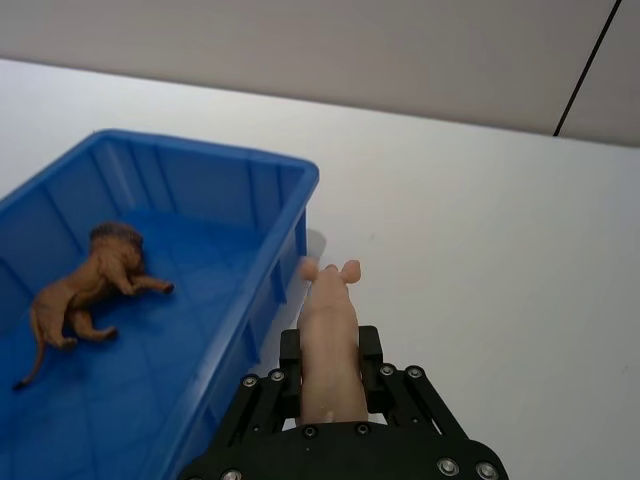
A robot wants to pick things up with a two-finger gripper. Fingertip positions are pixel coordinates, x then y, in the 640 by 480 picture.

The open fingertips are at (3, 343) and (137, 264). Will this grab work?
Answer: No

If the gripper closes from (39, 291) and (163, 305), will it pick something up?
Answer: No

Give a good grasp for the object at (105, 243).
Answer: [[31, 340], [158, 262]]

